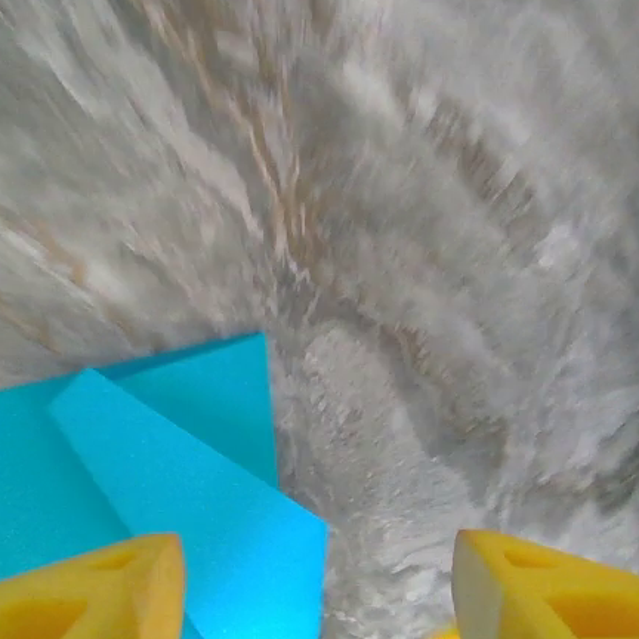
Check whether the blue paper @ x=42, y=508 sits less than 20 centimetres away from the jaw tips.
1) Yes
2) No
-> 1) Yes
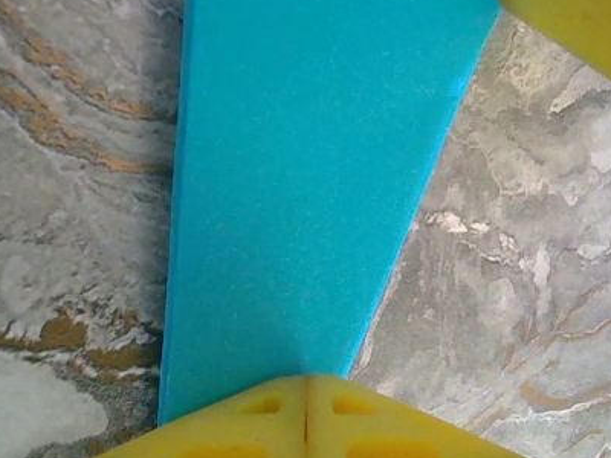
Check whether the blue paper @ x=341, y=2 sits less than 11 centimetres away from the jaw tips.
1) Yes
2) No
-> 1) Yes
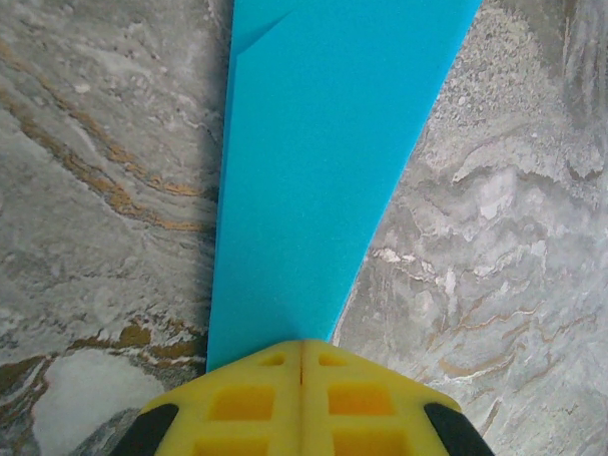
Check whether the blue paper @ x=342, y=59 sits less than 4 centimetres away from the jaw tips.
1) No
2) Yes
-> 1) No
